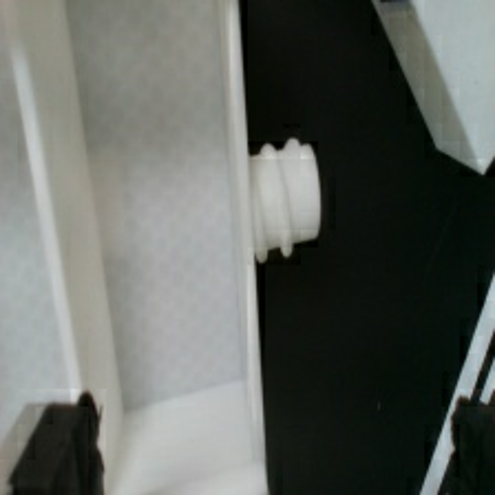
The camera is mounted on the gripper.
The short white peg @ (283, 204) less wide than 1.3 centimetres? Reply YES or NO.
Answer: NO.
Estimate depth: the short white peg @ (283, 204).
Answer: About 4.8 inches from the camera.
